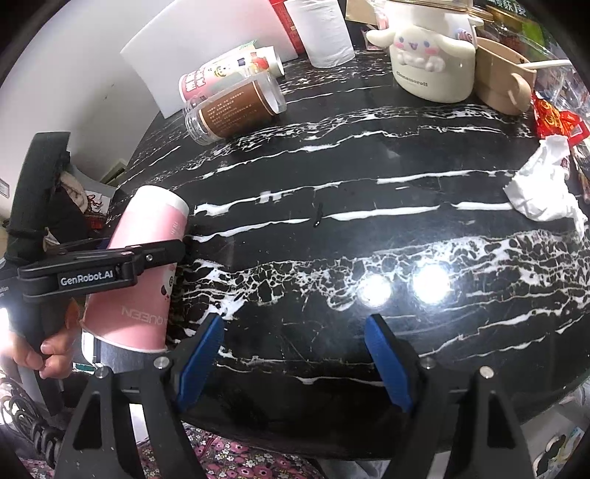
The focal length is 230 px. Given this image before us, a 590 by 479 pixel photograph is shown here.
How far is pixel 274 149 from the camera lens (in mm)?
223

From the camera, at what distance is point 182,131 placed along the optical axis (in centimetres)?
34.4

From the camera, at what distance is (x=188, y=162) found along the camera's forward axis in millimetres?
284

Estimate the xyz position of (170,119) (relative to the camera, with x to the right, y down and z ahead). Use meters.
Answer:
(-0.295, -0.327, 0.414)

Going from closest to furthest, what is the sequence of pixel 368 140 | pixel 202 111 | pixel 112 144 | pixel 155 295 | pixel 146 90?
pixel 155 295 < pixel 368 140 < pixel 202 111 < pixel 146 90 < pixel 112 144

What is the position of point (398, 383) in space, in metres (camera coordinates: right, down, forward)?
(0.041, 0.050, 0.072)

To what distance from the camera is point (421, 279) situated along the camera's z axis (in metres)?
0.132

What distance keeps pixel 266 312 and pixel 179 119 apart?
0.465 metres

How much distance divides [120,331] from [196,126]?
9.46 inches

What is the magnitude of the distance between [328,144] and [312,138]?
0.070 ft

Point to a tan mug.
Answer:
(501, 81)

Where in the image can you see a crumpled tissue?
(542, 192)

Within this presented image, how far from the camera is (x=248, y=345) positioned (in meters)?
0.160

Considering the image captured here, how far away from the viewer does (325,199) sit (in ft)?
0.586

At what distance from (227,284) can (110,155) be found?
1112mm

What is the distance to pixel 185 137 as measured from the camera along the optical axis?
32.6 centimetres

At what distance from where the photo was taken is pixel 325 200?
0.585ft

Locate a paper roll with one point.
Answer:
(325, 33)

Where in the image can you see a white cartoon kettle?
[431, 62]

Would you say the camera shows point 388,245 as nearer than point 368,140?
Yes

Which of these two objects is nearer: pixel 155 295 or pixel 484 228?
pixel 484 228
